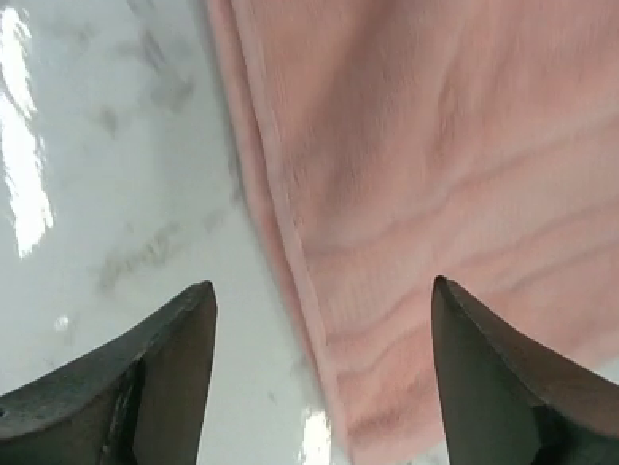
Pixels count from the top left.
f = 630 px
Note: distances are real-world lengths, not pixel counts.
- est. distance the point at (615, 274) to the point at (301, 172): 17.2 cm
- the point at (301, 172) camera range: 24.7 cm
- lens-to-point at (417, 215) distance: 26.7 cm
- distance the point at (392, 123) to the point at (198, 212): 8.4 cm
